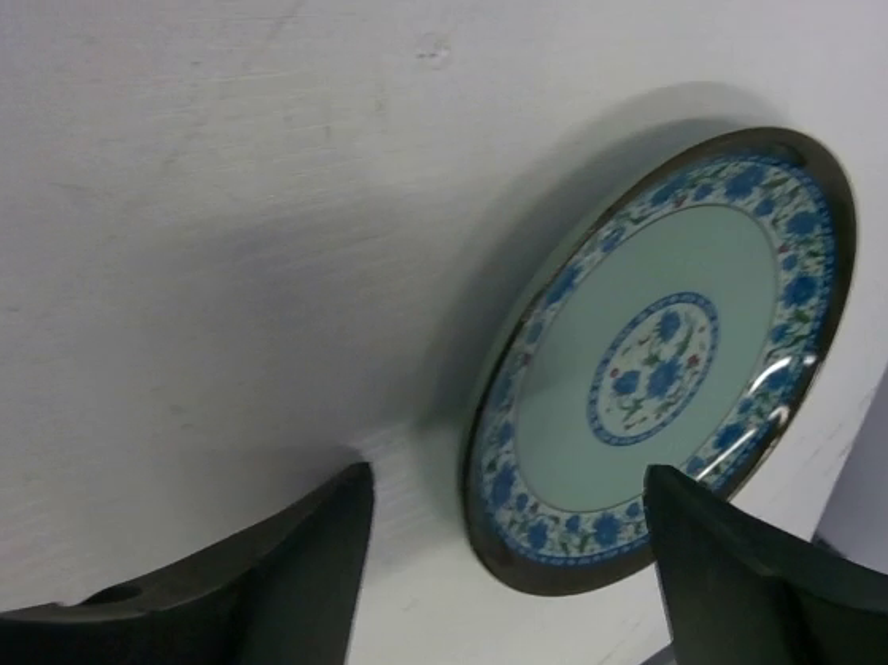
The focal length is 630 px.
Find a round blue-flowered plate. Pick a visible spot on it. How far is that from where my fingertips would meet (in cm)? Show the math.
Where the fingertips would meet: pixel (507, 481), depth: about 14.9 cm
Round blue-flowered plate: pixel (672, 343), depth: about 18.9 cm
Forward = object depth - fingertip depth = 18.9 - 14.9 = 4.0 cm
Right of the fingertips: about 4.9 cm
Down from the fingertips: about -3.5 cm
Total distance = sqrt(forward^2 + right^2 + down^2) = sqrt(4.0^2 + 4.9^2 + (-3.5)^2) = 7.2 cm
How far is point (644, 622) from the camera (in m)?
0.295
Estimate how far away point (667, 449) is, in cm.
21.7
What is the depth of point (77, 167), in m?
0.088
